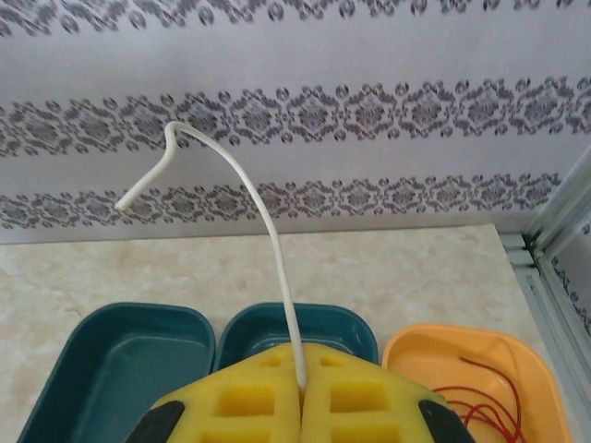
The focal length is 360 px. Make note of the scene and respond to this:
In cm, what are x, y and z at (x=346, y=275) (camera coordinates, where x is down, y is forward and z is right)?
(6.8, 49.6, 7.0)

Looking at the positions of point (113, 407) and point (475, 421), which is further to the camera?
point (113, 407)

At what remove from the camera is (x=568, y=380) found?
1.406 feet

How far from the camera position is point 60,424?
0.373 meters

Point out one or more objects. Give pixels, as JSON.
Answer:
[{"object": "white cable", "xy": [277, 248]}]

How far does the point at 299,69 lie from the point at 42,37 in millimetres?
230

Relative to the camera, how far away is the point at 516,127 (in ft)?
1.306

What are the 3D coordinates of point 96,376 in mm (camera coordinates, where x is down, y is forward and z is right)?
(176, 419, -232)

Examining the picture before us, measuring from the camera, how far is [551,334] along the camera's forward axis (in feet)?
1.525

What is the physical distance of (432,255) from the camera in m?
0.508

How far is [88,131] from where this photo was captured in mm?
398

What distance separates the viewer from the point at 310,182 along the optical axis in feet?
1.521

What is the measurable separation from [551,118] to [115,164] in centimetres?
49.7

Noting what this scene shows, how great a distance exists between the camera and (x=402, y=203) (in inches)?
19.56

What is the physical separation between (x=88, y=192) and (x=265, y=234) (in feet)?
0.803

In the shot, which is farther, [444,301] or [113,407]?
[444,301]

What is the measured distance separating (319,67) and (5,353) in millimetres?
508

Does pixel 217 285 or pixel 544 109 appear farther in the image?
pixel 217 285
